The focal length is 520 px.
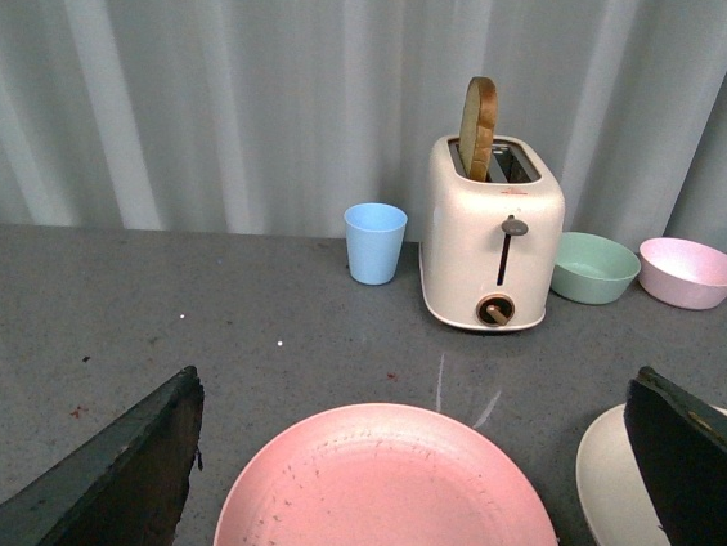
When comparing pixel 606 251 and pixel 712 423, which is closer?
pixel 712 423

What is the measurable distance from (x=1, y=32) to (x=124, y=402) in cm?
49.4

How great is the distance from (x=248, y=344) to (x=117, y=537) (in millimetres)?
490

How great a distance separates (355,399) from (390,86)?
41.2 cm

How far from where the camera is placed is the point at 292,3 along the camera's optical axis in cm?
62.3

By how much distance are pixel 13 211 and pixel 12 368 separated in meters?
0.38

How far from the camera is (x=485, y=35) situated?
0.62 metres

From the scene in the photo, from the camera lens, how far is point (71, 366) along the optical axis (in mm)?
514

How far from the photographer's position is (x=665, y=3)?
605 millimetres

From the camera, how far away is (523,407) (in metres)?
0.48

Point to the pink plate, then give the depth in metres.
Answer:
[387, 497], 0.397 metres

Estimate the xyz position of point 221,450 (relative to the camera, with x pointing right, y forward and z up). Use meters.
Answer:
(-0.120, 0.435, -0.150)

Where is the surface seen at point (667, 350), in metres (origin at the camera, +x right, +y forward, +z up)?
(0.337, 0.562, -0.086)

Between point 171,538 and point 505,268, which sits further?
point 505,268

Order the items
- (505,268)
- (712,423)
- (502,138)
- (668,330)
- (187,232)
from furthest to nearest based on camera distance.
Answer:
1. (187,232)
2. (502,138)
3. (668,330)
4. (505,268)
5. (712,423)

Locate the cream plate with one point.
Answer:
(613,477)

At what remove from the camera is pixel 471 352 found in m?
0.55

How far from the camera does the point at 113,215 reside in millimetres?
785

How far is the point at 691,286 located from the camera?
0.61 meters
